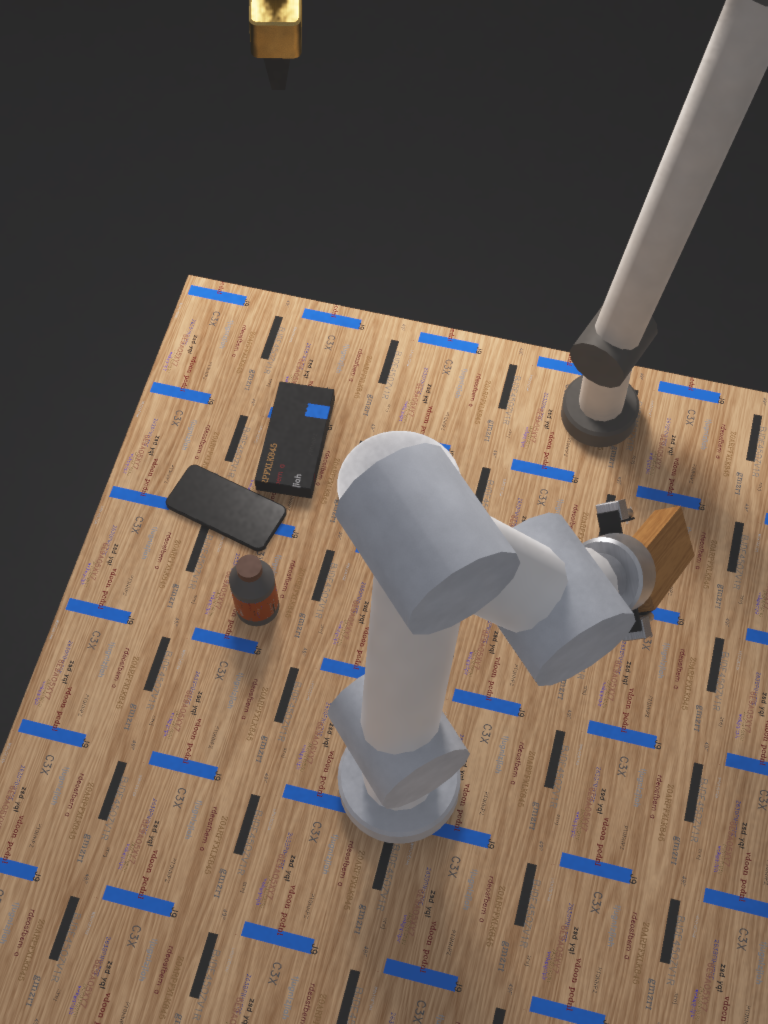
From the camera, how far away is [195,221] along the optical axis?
3089 mm

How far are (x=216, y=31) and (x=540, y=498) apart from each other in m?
1.799

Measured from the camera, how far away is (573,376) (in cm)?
205.0

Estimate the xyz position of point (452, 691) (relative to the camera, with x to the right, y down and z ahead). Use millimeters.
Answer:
(82, 215, 1843)

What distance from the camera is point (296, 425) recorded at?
1.990 meters

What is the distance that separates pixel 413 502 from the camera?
1223mm

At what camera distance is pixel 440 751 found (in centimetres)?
157.4

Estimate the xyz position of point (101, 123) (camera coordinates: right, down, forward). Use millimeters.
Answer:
(-591, -813, 3214)

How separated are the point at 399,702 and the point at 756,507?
0.699 meters

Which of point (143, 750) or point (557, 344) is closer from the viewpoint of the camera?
point (143, 750)

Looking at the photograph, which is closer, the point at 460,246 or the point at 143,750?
the point at 143,750

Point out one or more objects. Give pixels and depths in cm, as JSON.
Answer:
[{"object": "box", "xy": [295, 440], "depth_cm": 197.9}, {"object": "phone", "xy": [226, 507], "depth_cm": 195.6}]

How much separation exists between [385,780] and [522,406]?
639mm

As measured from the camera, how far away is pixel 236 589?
5.964ft

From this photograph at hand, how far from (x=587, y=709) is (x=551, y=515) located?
0.503 metres

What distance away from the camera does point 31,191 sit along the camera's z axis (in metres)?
3.132

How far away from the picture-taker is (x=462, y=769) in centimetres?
179.7

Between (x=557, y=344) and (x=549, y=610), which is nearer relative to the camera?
(x=549, y=610)
